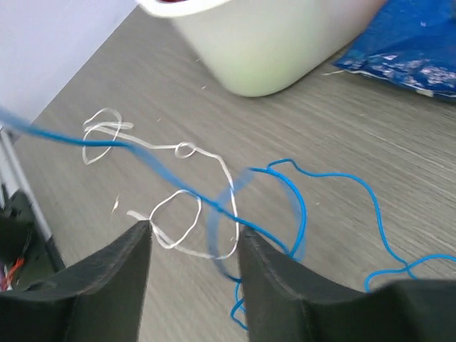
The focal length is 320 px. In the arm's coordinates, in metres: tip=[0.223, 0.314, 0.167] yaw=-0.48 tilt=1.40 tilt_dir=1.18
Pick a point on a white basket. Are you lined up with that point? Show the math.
White basket: pixel (259, 44)
Going straight down, the gripper lands at: (278, 292)
Offset right in the picture ≈ 0.030 m (measured parallel to the ground, though from here the point appears left of the landing spot)
Offset up in the picture ≈ 0.191 m
Picture right, in the arm's axes = (cos(yaw), sin(yaw)) = (cos(-0.48), sin(-0.48)) = (0.887, -0.462)
Picture up, in the arm's axes = (-sin(yaw), cos(yaw)) = (0.462, 0.887)
Move = offset right × picture right + offset up × picture up = 0.030 × (0.887, -0.462) + 0.191 × (0.462, 0.887) = (0.115, 0.156) m
New position = tip + move = (0.223, 0.314) + (0.115, 0.156) = (0.338, 0.470) m
Distance to move = √(0.115² + 0.156²) = 0.194 m
Lined up (within 0.02 m)? 0.194 ≥ 0.02, so no
